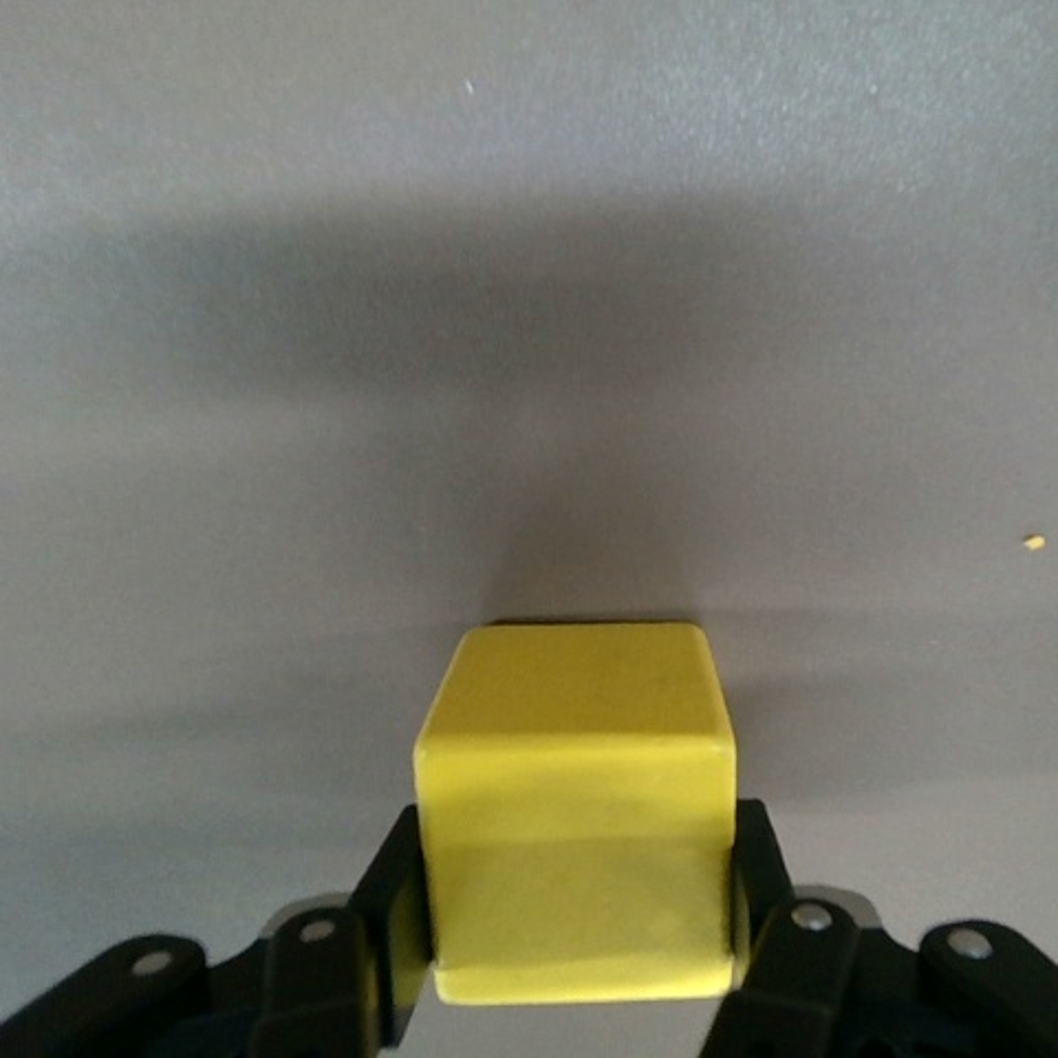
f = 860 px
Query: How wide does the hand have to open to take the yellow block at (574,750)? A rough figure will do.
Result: 0.05 meters
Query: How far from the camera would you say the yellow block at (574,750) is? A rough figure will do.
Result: 0.13 meters
